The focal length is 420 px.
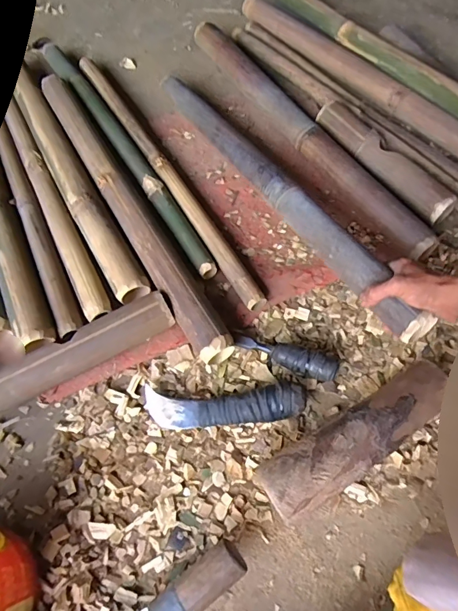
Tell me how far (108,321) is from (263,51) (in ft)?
2.128

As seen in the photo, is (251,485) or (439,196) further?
(439,196)

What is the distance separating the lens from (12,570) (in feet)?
1.451

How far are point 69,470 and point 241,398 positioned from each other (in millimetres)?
241

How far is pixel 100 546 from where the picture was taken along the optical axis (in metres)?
0.500

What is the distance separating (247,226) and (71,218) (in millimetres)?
278

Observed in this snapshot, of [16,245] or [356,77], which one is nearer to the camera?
[16,245]

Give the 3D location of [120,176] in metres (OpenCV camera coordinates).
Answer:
(-0.175, -0.207, 0.672)

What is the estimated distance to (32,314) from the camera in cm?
56.7

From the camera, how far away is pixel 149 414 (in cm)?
56.1

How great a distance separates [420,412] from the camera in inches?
19.49

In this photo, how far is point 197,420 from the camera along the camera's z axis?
54.8cm

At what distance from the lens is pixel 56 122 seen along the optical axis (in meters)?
0.735

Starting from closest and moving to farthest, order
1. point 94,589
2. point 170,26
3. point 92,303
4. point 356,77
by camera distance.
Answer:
point 94,589 < point 92,303 < point 356,77 < point 170,26

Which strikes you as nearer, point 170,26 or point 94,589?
point 94,589

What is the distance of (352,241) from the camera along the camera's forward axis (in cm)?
54.6

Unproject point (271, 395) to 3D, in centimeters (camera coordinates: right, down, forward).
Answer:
(5.4, 11.4, 52.7)

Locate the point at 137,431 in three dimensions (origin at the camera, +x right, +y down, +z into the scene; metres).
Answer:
(-0.121, 0.167, 0.555)

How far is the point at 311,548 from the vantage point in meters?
0.495

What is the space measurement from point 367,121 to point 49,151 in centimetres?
54.5

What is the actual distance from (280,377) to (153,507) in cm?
23.1

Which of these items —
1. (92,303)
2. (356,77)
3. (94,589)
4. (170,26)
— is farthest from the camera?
(170,26)

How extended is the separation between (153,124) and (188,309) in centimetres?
43.5
